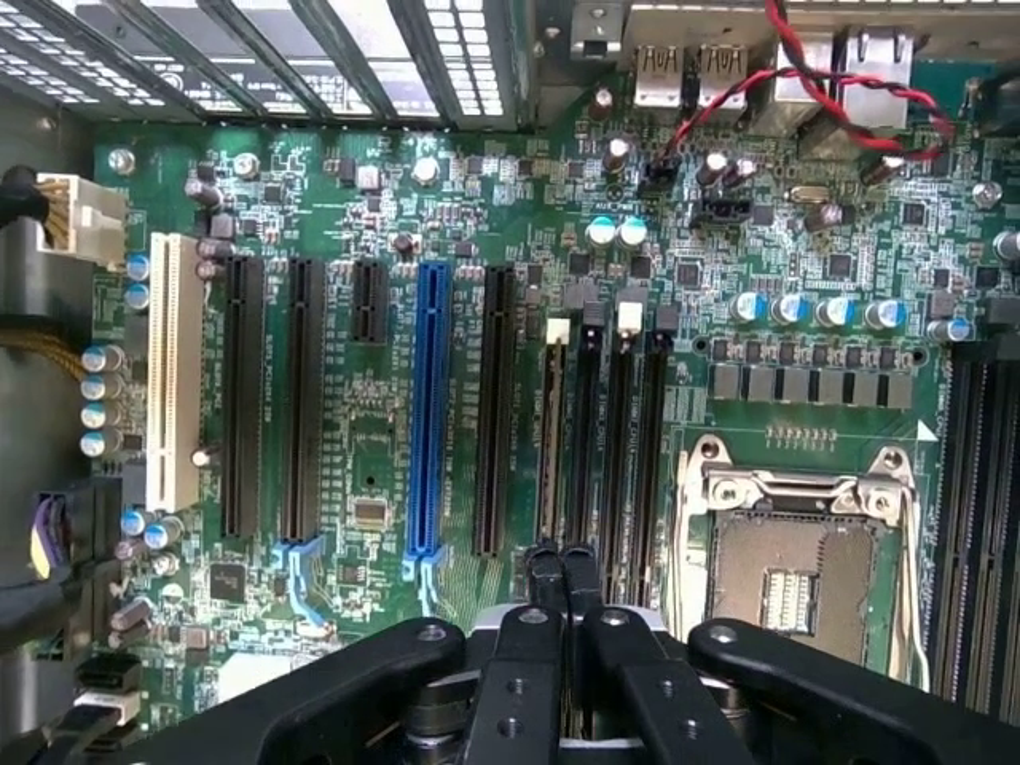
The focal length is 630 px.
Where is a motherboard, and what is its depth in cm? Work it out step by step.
Position in the image: (399, 357)
Edge pixels: (85, 421), (951, 373)
Size in the image = sqrt((951 - 85)^2 + (421 - 373)^2) = 867 px
Physical size ≈ 27.2 cm
Depth = focal length * physical size / size in the image = 630 * 27.2 / 867 = 19.8 cm
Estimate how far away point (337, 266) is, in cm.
20.1
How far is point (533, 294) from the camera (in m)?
0.196
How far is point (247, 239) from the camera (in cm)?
20.2
